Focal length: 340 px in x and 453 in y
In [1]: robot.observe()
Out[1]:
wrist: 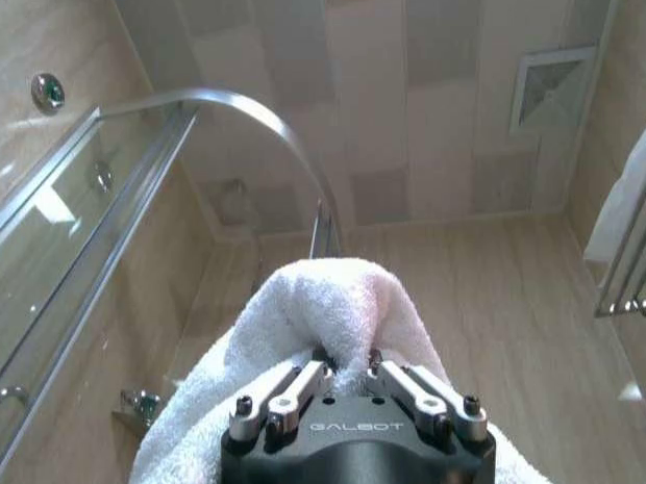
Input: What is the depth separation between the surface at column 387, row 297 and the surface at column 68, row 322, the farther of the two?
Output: 0.533 m
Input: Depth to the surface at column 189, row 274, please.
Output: 1.945 m
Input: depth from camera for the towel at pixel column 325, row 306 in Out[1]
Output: 0.213 m
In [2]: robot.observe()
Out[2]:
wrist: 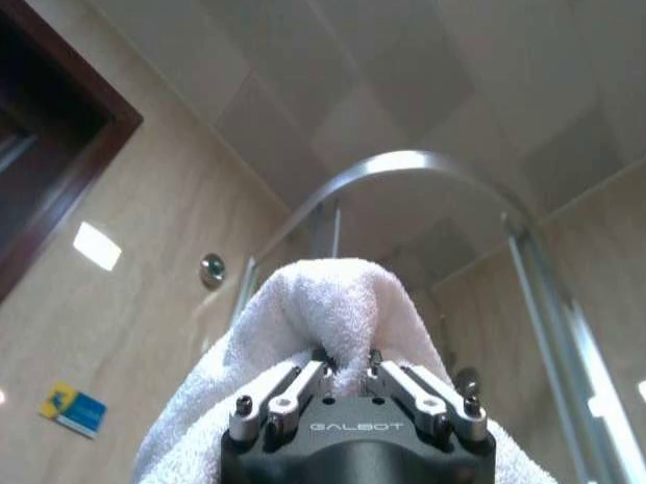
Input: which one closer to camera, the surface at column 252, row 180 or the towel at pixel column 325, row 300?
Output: The towel at pixel column 325, row 300
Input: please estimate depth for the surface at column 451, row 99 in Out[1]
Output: 1.547 m
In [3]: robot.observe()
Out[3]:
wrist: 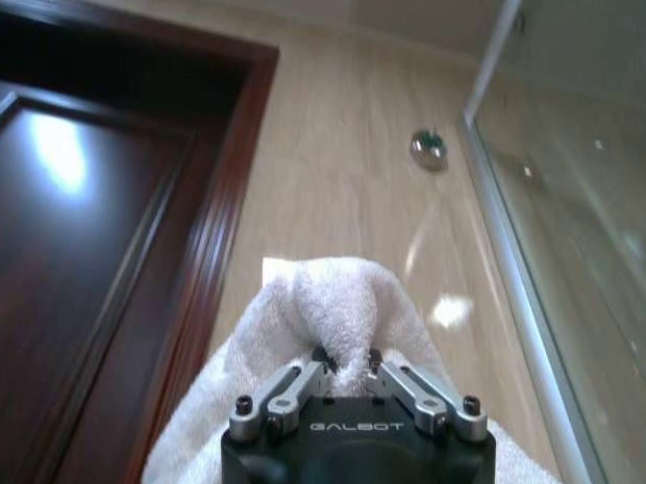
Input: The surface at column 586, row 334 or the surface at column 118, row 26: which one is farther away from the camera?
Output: The surface at column 118, row 26
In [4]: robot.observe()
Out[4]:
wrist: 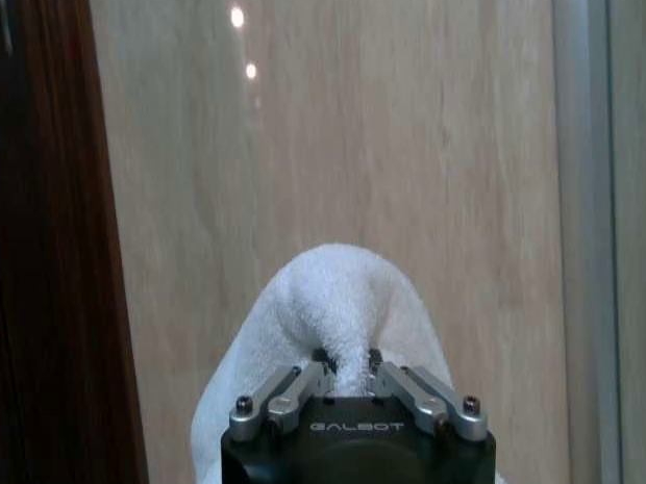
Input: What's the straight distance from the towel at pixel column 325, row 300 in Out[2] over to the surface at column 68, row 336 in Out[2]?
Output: 0.925 m
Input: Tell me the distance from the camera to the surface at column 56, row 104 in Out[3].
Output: 0.879 m
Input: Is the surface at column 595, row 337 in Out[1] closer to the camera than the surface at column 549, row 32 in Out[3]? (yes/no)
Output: No
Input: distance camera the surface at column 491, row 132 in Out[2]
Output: 1.341 m
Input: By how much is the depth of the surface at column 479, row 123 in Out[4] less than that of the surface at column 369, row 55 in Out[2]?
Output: 0.889 m
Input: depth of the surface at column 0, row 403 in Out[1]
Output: 0.670 m
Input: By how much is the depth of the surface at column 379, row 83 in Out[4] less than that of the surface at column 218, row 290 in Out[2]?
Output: 0.866 m
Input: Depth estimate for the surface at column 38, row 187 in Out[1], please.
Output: 1.103 m
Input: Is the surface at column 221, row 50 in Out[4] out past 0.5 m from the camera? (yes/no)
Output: No
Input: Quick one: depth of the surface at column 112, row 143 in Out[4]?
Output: 0.339 m
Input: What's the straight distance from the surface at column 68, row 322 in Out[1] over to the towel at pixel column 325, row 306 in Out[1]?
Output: 0.808 m
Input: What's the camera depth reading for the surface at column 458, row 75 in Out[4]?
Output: 0.347 m
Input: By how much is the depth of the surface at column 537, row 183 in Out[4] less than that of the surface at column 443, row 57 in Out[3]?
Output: 0.808 m
